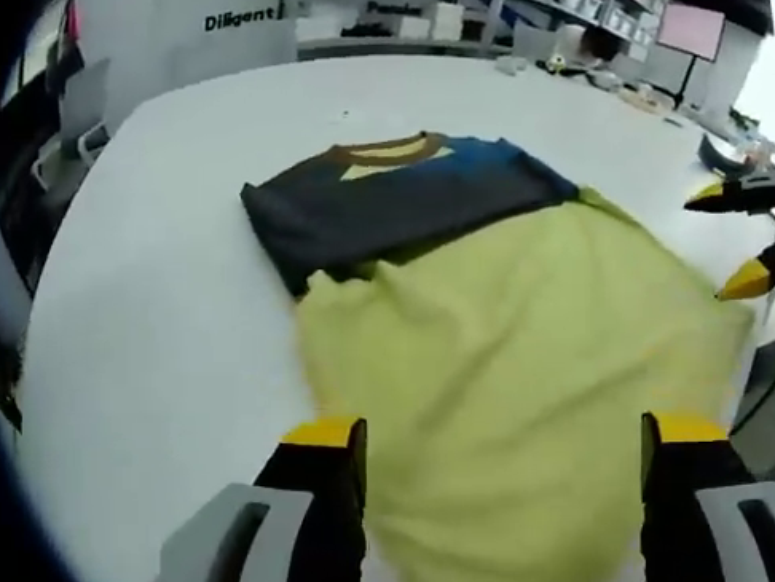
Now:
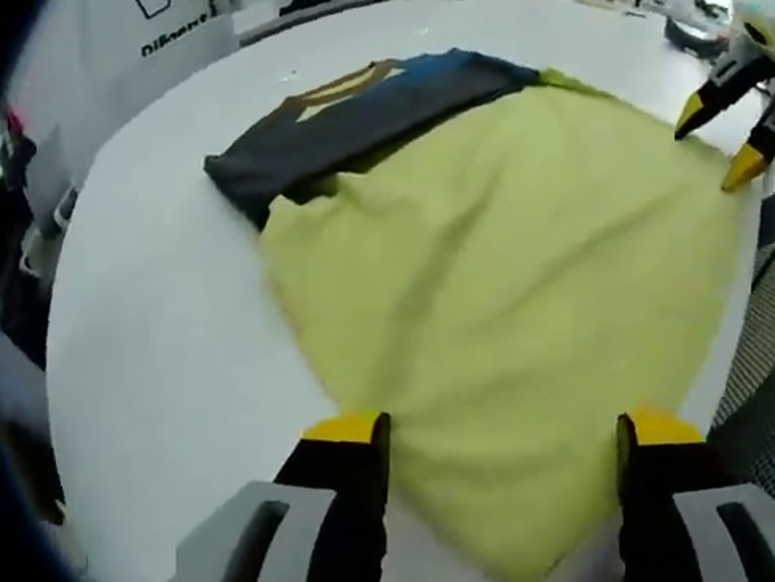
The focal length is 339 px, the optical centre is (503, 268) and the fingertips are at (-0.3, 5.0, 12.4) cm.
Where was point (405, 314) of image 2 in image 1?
[426, 423]
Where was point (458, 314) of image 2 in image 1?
[474, 430]
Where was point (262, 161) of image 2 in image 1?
[303, 218]
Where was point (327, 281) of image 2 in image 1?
[356, 375]
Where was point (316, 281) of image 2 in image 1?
[346, 372]
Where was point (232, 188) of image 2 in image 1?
[269, 239]
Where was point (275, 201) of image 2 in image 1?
[314, 275]
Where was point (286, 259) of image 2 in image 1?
[320, 342]
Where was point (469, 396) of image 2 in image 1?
[470, 505]
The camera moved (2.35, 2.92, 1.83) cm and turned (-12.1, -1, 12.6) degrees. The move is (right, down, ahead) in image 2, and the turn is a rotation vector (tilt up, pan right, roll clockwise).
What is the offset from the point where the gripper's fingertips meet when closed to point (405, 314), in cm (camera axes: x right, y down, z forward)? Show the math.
Same point in image 1: (426, 423)
Lens distortion: large, but it has little effect on this depth
Without the rotation = (426, 423) rotated by (12.1, 1, -12.6) degrees = (463, 354)
Parallax in x = 463 − 405 = 58 px
Pixels from centre = 463 − 503 = -40 px
Depth = (focal length × move right − pixels from centre × move ahead) ÷ parallax = (339 × 2.35 − (-40) × 1.83) ÷ 58 = (796.65 − (-73.2)) ÷ 58 = 869.85 ÷ 58 = 15.0 cm
Right of the camera ≈ -4.5 cm
Down from the camera ≈ 2.1 cm
From the fingertips = (right, down, depth) − fingertips = (-4.5, 2.1, 15.0) − (-0.3, 5.0, 12.4) = (-4.2, -2.9, 2.6) cm
Would the fingertips close on that exact spot? no
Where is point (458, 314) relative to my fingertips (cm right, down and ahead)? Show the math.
Same point in image 1: (474, 430)
Lens distortion: small
Without the rotation = (474, 430) rotated by (12.1, 1, -12.6) degrees = (508, 351)
Parallax in x = 508 − 458 = 50 px
Pixels from centre = 508 − 503 = 5 px
Depth = (focal length × move right − pixels from centre × move ahead) ÷ parallax = (339 × 2.35 − 5 × 1.83) ÷ 50 = (796.65 − 9.15) ÷ 50 = 787.5 ÷ 50 = 15.8 cm
Right of the camera = (x − centre x) × depth ÷ focal length = (458 − 503) × 15.8 ÷ 339 = -2.1 cm
Down from the camera = (y − centre y) × depth ÷ focal length = (314 − 268) × 15.8 ÷ 339 = 2.1 cm
From the fingertips = (right, down, depth) − fingertips = (-2.1, 2.1, 15.8) − (-0.3, 5.0, 12.4) = (-1.8, -2.9, 3.4) cm
Would the fingertips close on that exact spot? no
